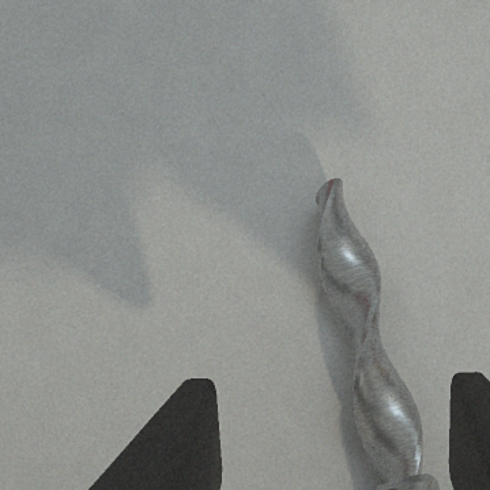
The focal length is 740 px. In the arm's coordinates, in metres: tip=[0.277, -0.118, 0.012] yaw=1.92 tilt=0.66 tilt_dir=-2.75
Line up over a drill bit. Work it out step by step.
Drill bit: pixel (374, 373)
Where the gripper would land if lowered straight down: (340, 447)
Offset right in the image ≈ 0.006 m
Offset up in the image ≈ 0.012 m
Image right, in the arm's axes = (cos(yaw), sin(yaw)) = (cos(1.92), sin(1.92)) = (-0.342, 0.940)
Image up, in the arm's axes = (-sin(yaw), cos(yaw)) = (-0.940, -0.342)
Move = offset right * image right + offset up * image up = 0.006 * (-0.342, 0.940) + 0.012 * (-0.940, -0.342) = (-0.013, 0.002) m
Goal = tip + move = (0.277, -0.118) + (-0.013, 0.002) = (0.264, -0.116) m
Distance to move = sqrt((-0.013)^2 + 0.002^2) = 0.013 m
Lined up before the move (within 0.02 m)? 0.013 < 0.02, so yes
